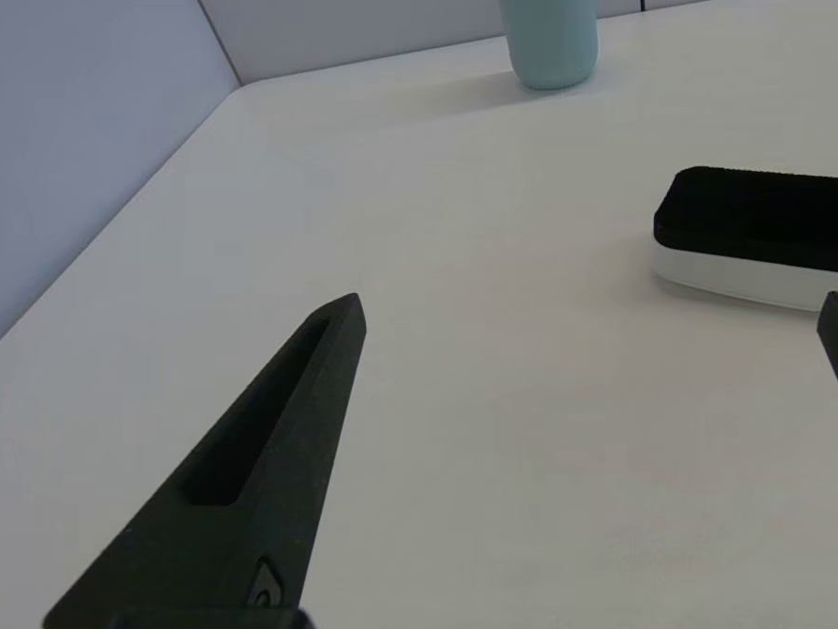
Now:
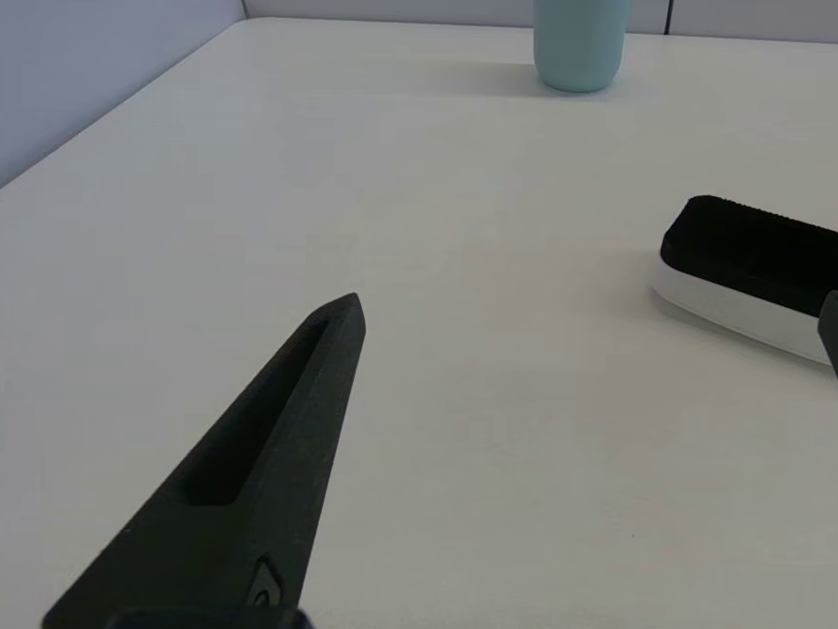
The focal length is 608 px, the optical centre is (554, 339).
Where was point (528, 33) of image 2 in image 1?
[503, 40]
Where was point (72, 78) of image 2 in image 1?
[90, 176]
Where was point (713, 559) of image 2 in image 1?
[748, 534]
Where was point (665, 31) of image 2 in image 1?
[642, 7]
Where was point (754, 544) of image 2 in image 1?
[788, 513]
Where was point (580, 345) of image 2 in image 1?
[590, 340]
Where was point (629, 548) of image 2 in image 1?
[661, 536]
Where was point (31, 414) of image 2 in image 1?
[93, 495]
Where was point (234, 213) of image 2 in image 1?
[249, 274]
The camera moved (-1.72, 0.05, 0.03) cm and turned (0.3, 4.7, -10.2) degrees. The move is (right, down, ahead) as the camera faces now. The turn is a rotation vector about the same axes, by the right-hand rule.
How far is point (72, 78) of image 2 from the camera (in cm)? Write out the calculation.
In image 1: (90, 176)
Lens distortion: small
Corrected for the turn = (90, 176) rotated by (-0.3, -4.7, 10.2) degrees = (46, 79)
Parallax in x = 46 - 72 = -26 px
Pixels from centre = 46 - 554 = -508 px
Depth = (focal length * move right - pixels from centre * move ahead) / parallax = (608 * (-1.72) - (-508) * 0.03) / (-26) = (-1045.76 - (-15.24)) / (-26) = -1030.52 / (-26) = 39.6 cm
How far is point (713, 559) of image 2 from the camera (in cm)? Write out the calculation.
In image 1: (748, 534)
Lens distortion: small
Corrected for the turn = (748, 534) rotated by (-0.3, -4.7, 10.2) degrees = (658, 560)
Parallax in x = 658 - 713 = -55 px
Pixels from centre = 658 - 554 = 104 px
Depth = (focal length * move right - pixels from centre * move ahead) / parallax = (608 * (-1.72) - 104 * 0.03) / (-55) = (-1045.76 - 3.12) / (-55) = -1048.88 / (-55) = 19.1 cm
